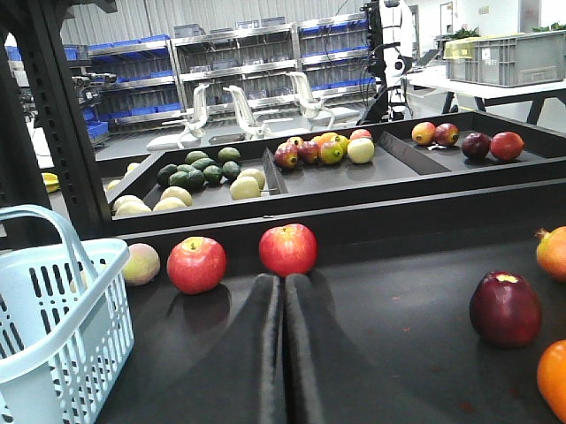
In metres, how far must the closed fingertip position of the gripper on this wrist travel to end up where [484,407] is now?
0.418

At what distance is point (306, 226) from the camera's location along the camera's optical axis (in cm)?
83.0

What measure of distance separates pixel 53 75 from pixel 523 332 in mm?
825

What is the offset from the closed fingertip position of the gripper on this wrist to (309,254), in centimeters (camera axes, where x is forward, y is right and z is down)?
(60.4, 4.7, 6.2)

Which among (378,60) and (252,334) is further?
(378,60)

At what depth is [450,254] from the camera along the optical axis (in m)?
0.753

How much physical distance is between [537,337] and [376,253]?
0.308 metres

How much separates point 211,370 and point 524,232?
33.45 inches

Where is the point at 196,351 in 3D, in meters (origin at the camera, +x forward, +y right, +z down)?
(0.594, -0.114, 0.205)

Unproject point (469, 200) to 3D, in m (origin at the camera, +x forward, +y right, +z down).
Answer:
(0.818, 0.350, 0.000)

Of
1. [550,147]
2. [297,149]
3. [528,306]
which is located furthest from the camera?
[297,149]

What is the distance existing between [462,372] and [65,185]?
0.735 metres

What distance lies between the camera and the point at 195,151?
1589 millimetres

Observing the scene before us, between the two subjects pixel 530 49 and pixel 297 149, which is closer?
pixel 297 149

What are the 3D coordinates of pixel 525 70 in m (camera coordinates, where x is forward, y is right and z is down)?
(1.958, 1.088, -0.580)

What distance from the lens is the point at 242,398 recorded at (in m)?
0.063

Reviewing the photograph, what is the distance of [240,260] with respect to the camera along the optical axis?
0.840m

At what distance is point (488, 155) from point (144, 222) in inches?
37.62

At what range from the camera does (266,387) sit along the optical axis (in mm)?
68

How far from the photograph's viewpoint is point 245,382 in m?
0.068

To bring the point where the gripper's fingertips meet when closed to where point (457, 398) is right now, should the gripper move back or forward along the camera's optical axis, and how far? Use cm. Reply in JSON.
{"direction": "forward", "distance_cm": 33.5}

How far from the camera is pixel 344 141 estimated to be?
1.438 metres

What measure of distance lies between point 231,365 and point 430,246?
771 millimetres

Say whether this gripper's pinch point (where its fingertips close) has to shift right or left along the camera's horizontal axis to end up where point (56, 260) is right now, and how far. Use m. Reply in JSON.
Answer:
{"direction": "left", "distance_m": 0.308}

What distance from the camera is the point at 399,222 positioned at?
2.737 ft

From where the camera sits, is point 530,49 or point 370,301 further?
point 530,49

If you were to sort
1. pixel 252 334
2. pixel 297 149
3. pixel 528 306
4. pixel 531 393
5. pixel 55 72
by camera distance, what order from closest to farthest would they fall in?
1. pixel 252 334
2. pixel 531 393
3. pixel 528 306
4. pixel 55 72
5. pixel 297 149
